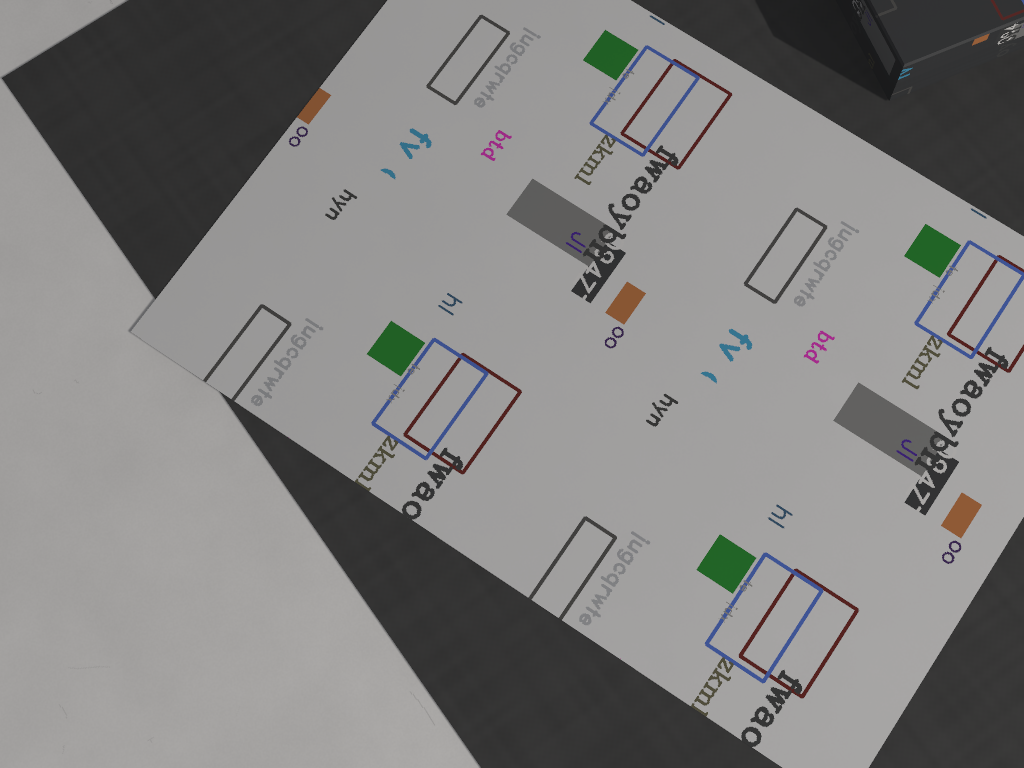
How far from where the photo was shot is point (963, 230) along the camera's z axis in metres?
0.72

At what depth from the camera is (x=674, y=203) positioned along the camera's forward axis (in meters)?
0.72

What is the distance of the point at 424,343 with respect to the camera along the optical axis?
705 mm

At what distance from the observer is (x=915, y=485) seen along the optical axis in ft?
2.26

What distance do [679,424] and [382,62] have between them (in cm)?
17.6

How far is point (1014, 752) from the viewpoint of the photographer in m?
0.66

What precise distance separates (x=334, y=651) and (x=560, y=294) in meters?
0.15

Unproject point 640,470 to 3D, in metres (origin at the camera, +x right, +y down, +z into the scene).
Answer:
(0.045, 0.030, 0.691)

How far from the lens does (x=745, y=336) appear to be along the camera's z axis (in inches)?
27.79

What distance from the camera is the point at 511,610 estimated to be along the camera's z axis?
67.7 cm

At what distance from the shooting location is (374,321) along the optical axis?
70.8 centimetres

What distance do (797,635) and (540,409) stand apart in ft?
0.39

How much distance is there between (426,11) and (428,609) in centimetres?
22.7

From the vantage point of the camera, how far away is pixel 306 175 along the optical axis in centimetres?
72.5

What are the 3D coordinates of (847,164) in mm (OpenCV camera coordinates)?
(123, -80, 725)

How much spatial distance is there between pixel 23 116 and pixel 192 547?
0.581 ft

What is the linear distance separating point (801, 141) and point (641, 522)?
0.511 feet

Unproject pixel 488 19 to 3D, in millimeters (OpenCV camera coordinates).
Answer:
(-9, -137, 743)
